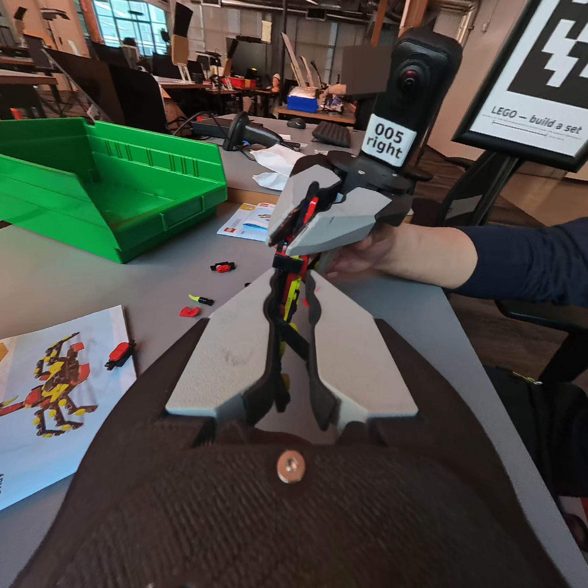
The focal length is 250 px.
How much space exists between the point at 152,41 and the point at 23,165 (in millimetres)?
7332

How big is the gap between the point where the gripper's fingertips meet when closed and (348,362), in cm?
8.5

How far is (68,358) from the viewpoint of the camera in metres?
0.191

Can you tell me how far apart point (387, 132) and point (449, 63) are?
2.07 inches

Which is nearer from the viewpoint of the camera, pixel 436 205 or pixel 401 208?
pixel 401 208

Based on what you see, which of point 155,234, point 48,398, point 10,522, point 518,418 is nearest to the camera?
point 10,522

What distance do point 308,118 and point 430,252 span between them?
255.8cm

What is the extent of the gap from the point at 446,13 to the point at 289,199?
25.617 ft

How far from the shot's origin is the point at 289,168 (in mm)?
431

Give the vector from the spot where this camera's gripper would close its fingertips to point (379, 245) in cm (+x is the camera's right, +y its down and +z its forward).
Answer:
(8.9, -3.6, 10.6)

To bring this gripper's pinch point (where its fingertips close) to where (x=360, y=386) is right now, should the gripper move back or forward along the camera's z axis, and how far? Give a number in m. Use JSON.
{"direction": "back", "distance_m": 0.083}

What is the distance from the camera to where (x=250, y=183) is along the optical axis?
48.5 centimetres

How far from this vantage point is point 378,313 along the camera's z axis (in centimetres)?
27.2

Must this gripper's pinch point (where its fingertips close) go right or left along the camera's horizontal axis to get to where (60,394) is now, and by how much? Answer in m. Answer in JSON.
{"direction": "left", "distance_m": 0.160}

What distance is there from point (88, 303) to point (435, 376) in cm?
29.2

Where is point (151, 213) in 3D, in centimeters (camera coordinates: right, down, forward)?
(-16.5, -9.3, 28.6)

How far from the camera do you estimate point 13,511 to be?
0.125 m

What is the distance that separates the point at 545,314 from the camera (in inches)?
14.86

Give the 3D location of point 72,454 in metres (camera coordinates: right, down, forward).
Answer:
(-0.127, 0.092, 0.142)

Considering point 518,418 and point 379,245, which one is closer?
point 379,245

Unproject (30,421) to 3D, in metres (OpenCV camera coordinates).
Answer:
(-0.164, 0.080, 0.154)

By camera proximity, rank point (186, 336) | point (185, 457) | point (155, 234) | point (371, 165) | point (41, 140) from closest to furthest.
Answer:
1. point (185, 457)
2. point (186, 336)
3. point (371, 165)
4. point (155, 234)
5. point (41, 140)

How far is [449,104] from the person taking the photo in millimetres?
4631

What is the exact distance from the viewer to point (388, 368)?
75 millimetres

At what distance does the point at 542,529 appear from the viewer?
5.57 inches

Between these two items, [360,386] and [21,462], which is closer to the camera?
[360,386]

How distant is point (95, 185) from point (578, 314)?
2.759 ft
